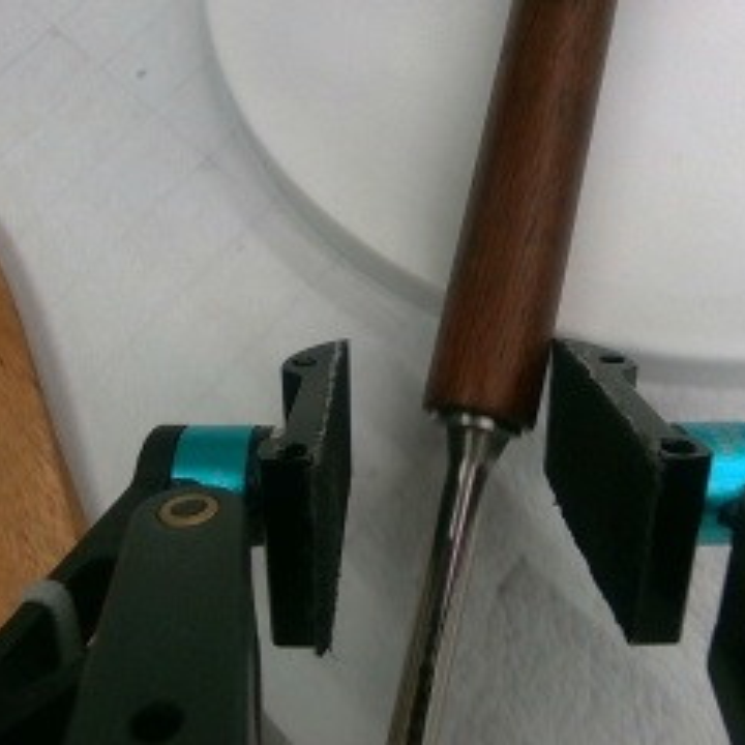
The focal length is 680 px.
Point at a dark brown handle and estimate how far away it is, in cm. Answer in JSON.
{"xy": [510, 256], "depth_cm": 8.4}
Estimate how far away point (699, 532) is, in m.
0.068
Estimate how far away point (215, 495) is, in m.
0.070
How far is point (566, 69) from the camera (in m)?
0.091
